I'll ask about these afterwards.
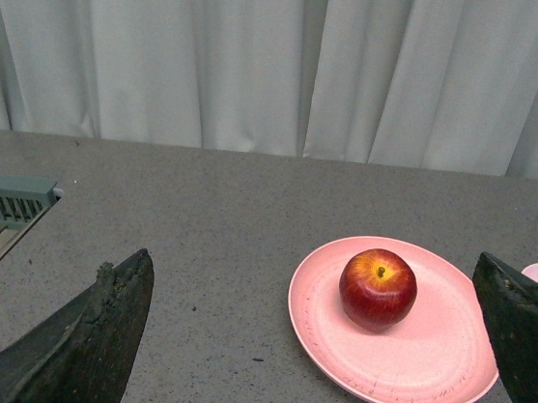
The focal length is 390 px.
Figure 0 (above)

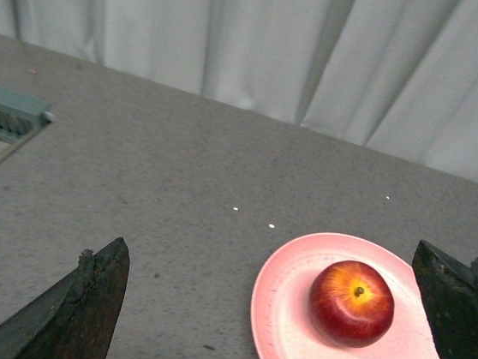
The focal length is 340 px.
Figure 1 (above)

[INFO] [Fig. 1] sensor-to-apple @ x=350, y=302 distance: 0.311 m
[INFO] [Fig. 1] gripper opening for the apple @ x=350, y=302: 0.075 m
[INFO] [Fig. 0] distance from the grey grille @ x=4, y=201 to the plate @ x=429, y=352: 0.669 m
